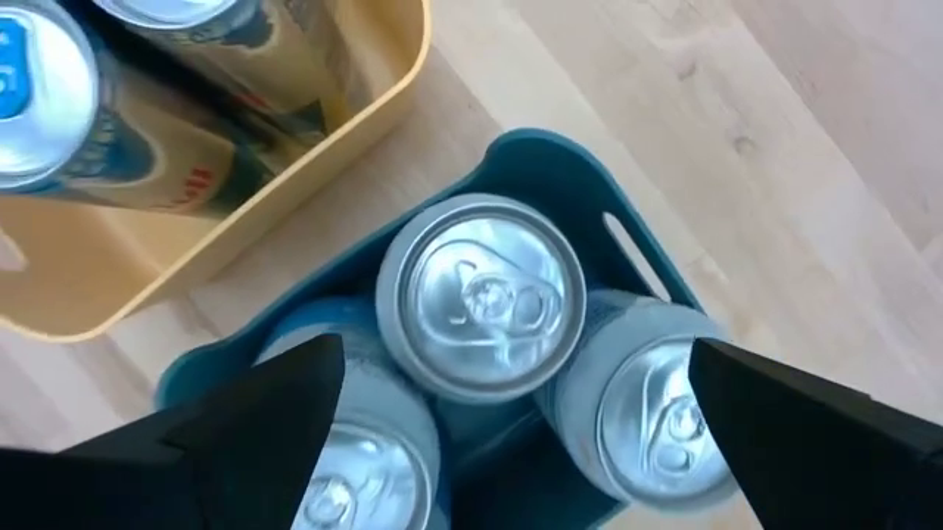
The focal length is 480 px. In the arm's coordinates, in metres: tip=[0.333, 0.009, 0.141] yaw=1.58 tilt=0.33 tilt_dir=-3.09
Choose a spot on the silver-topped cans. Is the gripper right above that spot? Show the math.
Silver-topped cans: pixel (482, 299)
Spot straight below the gripper: (509, 331)
Error right in the image: about -0.008 m
Error up in the image: about 0.009 m
Image right, in the arm's axes = (cos(yaw), sin(yaw)) = (cos(1.58), sin(1.58)) = (-0.009, 1.000)
Image up, in the arm's axes = (-sin(yaw), cos(yaw)) = (-1.000, -0.009)
Move = error right * image right + error up * image up = -0.008 * (-0.009, 1.000) + 0.009 * (-1.000, -0.009) = (-0.009, -0.008) m
Target = tip + move = (0.333, 0.009) + (-0.009, -0.008) = (0.324, 0.001) m
Distance to move = sqrt((-0.009)^2 + (-0.008)^2) = 0.012 m
Lined up (within 0.02 m)? 0.012 < 0.02, so yes
